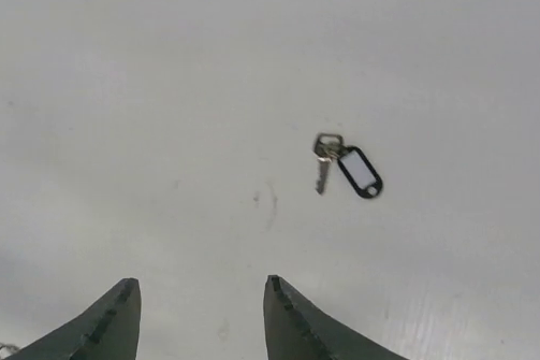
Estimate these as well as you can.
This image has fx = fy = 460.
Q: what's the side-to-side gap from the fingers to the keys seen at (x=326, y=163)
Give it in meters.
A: It comes to 0.104 m right.
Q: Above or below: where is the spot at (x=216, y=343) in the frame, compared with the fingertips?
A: The spot at (x=216, y=343) appears below the fingertips in the frame.
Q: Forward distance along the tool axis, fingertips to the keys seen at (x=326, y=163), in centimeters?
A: Looks like 21.1 cm.
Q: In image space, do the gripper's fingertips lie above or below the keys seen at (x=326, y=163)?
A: In the picture, the gripper's fingertips are below the keys seen at (x=326, y=163).
